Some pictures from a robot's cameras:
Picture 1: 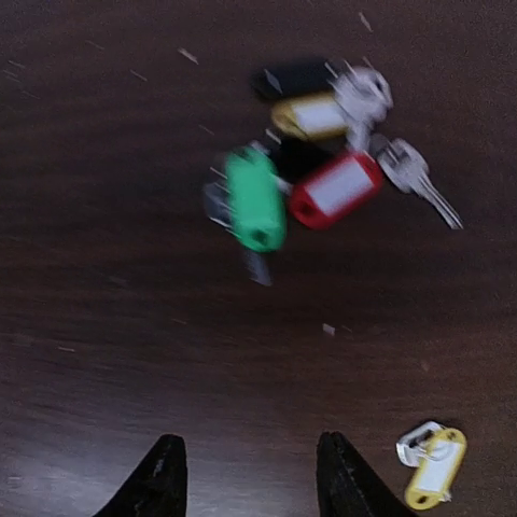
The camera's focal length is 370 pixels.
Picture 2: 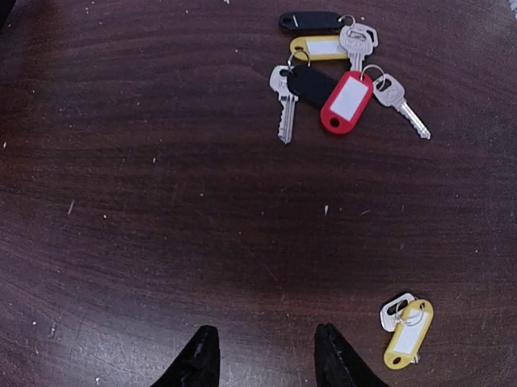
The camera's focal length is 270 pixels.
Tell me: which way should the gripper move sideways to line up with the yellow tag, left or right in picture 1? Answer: right
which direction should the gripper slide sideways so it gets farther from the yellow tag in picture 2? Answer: left
